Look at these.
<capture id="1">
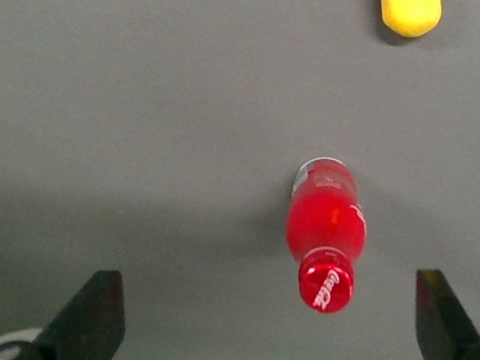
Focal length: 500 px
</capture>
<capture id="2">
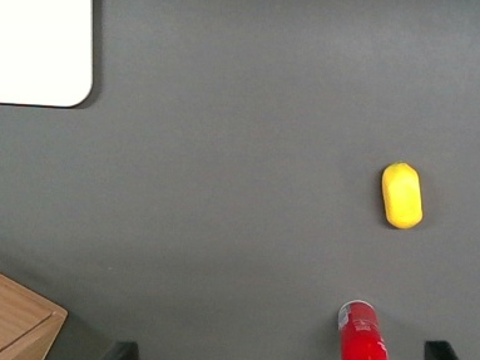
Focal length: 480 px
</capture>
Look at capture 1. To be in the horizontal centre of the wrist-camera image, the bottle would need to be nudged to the left.
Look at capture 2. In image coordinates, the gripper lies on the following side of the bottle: left.
